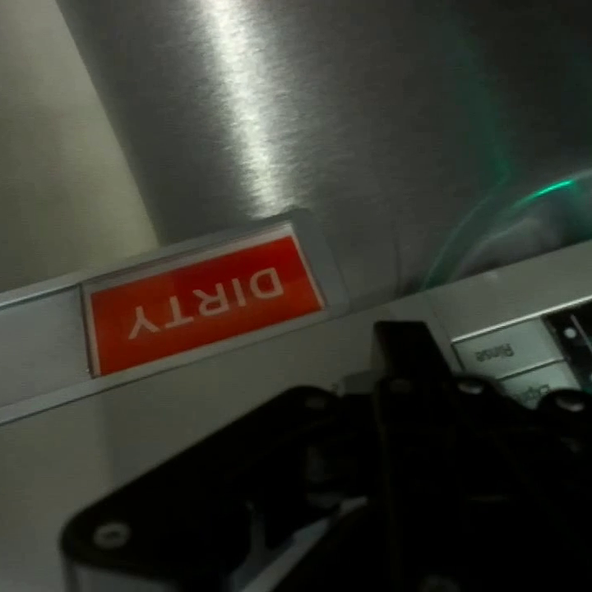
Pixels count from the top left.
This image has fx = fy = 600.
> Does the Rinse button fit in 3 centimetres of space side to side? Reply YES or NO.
YES
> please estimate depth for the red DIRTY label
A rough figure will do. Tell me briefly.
The red DIRTY label sits about 20 centimetres away.
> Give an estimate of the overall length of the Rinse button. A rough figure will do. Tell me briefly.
About 3 centimetres.
